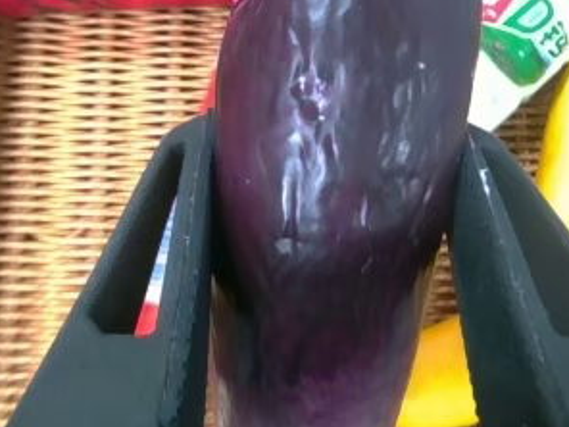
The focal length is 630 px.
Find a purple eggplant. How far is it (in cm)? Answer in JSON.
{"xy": [354, 20], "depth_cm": 9.1}
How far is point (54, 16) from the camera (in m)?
0.262
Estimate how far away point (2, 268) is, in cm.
23.7
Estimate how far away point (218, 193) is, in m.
0.105
